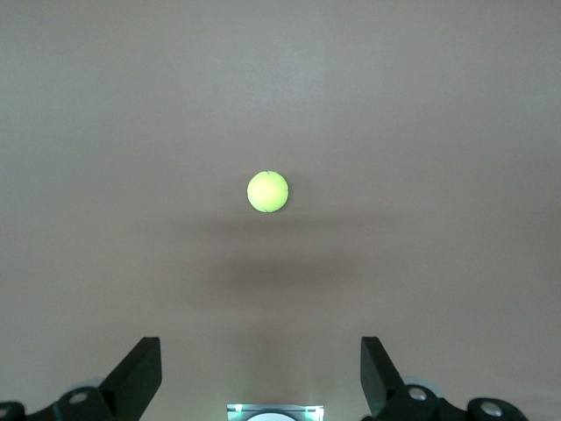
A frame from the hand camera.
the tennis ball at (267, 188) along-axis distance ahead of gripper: 373 mm
